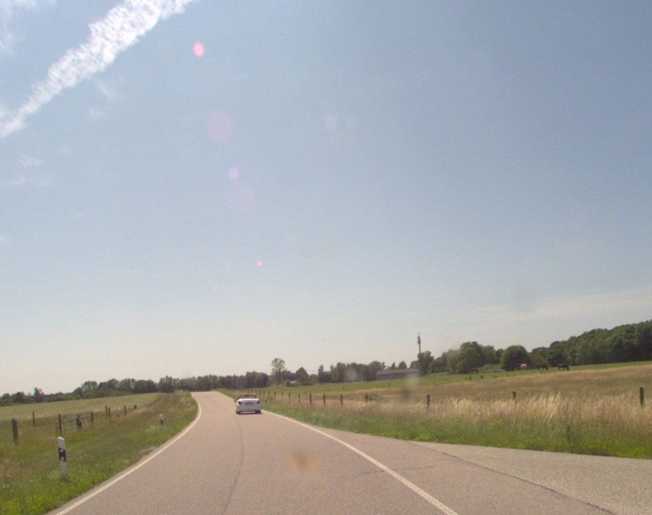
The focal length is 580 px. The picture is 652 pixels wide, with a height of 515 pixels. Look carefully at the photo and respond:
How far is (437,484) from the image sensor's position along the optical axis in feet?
28.2

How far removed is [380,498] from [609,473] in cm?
415

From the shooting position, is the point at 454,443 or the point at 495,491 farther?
the point at 454,443

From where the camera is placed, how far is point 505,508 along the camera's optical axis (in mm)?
6689

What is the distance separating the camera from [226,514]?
22.3 feet

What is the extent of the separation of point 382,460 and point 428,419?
265 inches

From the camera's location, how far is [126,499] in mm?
8761

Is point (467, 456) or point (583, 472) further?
point (467, 456)

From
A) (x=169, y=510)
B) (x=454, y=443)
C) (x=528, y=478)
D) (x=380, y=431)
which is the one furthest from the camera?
(x=380, y=431)

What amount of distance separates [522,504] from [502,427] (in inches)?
322

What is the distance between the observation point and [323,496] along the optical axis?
7.86 metres

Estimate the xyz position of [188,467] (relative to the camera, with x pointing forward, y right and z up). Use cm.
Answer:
(1212, -306, -456)

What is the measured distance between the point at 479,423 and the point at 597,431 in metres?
3.85

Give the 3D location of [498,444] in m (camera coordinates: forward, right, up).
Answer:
(13.86, 4.20, -4.48)

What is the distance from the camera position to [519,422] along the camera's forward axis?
48.6 ft

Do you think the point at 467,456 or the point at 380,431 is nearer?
the point at 467,456

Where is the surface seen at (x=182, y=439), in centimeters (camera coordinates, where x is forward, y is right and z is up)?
(2171, -565, -697)

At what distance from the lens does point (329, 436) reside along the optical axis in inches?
731

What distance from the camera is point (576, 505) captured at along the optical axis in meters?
6.91

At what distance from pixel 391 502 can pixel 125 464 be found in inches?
378

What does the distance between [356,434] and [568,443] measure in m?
8.11

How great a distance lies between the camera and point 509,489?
7.95 m

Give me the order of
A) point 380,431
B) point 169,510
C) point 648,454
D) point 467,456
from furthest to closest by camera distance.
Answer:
point 380,431 > point 467,456 > point 648,454 > point 169,510
